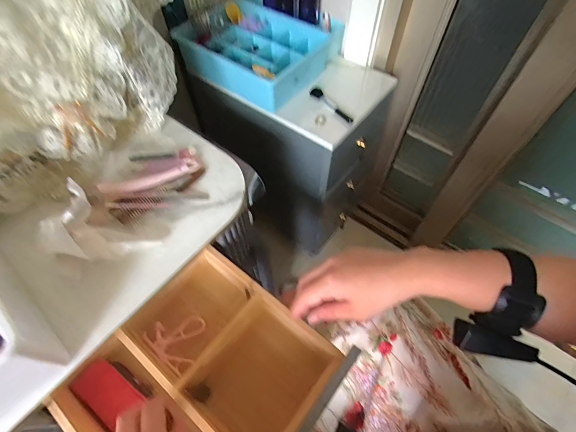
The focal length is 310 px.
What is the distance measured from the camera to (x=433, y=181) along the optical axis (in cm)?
99.5

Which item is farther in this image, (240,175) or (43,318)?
(240,175)

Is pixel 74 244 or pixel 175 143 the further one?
pixel 175 143

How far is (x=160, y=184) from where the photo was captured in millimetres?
454

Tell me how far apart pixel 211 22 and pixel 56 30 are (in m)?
0.358

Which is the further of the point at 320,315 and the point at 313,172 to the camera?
the point at 313,172

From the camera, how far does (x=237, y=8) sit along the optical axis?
29.16 inches

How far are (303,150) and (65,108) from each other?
0.410 meters

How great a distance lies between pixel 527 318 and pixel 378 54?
646 mm

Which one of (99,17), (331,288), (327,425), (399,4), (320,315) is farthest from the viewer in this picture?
(399,4)

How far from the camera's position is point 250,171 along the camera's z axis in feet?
1.634

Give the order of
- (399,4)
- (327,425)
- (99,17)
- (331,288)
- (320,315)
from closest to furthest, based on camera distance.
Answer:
(331,288), (320,315), (99,17), (327,425), (399,4)

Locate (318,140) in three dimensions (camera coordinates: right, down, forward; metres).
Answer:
(0.059, -0.144, 0.603)

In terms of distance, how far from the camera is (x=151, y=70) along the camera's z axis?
1.581 feet

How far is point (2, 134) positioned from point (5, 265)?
0.529ft

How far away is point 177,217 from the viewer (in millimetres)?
445

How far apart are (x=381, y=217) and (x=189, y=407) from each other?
1.001m

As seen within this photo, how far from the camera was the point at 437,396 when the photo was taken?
44.1cm

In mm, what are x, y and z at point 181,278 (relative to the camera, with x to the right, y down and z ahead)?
(-169, 99, 498)

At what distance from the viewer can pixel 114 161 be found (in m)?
0.467

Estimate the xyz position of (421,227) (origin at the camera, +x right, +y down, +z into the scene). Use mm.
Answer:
(487, 44, 1150)

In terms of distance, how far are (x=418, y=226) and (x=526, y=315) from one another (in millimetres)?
902

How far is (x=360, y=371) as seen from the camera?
533 mm
